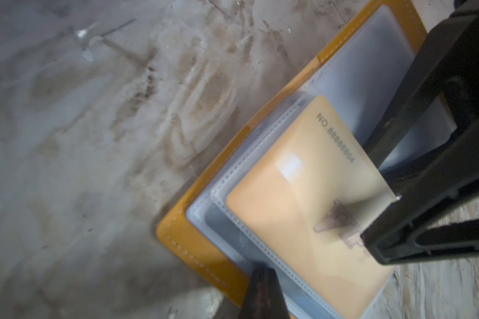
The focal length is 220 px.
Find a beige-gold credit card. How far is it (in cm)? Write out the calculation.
Pixel: (314, 193)
Edge pixels: (285, 263), (376, 168)
Apparent span = sqrt((376 - 285)**2 + (263 - 168)**2) = 132 px
Real span ~ 5.3 cm
Distance = focal length * real span / apparent span = 220 * 5.3 / 132 = 8.8 cm
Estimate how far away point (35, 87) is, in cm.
7.4
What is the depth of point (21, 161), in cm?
6.9
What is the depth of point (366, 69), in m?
0.103
